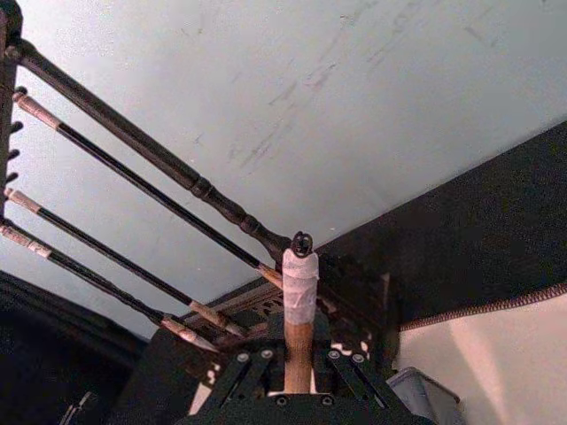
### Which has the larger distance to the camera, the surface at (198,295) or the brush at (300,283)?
The surface at (198,295) is further away.

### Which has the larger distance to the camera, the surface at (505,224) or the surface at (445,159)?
The surface at (445,159) is further away.

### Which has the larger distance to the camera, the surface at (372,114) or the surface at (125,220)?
The surface at (125,220) is further away.

